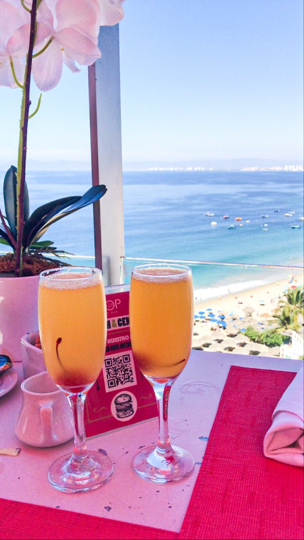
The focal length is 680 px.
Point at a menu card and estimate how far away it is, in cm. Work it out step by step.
Pixel: (117, 376)
Endpoints: (115, 428), (121, 286)
Size in the image = √((121 − 115)² + (428 − 286)²) = 142 px
True size ≈ 15.0 cm
Depth = focal length × true size / size in the image = 680 × 15.0 / 142 = 71.8 cm
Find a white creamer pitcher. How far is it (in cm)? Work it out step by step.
Pixel: (44, 413)
Endpoints: (38, 374), (48, 446)
Size in the image = √((48 − 38)² + (446 − 374)²) = 73 px
True size ≈ 7.3 cm
Depth = focal length × true size / size in the image = 680 × 7.3 / 73 = 68.0 cm
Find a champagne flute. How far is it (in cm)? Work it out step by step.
Pixel: (74, 362)
Endpoints: (69, 267), (81, 490)
Size in the image = √((81 − 69)² + (490 − 267)²) = 223 px
True size ≈ 21.2 cm
Depth = focal length × true size / size in the image = 680 × 21.2 / 223 = 64.6 cm
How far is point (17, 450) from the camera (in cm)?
67.6
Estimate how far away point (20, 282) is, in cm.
80.5
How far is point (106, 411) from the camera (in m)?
0.702
